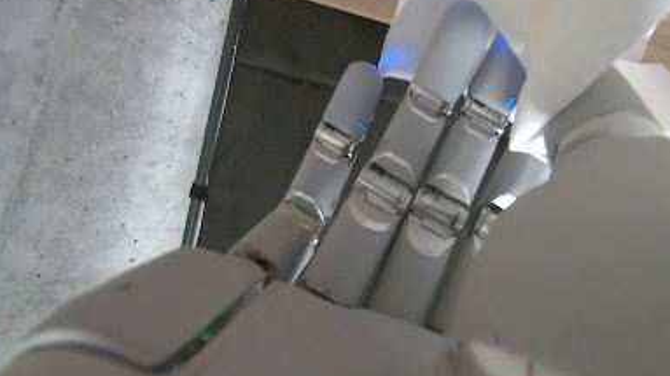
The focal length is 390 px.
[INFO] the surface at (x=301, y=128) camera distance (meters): 0.640
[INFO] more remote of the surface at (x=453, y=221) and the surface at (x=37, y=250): surface at (x=37, y=250)
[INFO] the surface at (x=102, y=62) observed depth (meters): 0.634
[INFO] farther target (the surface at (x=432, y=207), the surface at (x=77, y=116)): surface at (x=77, y=116)
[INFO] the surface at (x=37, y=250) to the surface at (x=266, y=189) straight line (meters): 0.320
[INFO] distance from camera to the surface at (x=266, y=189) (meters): 0.670
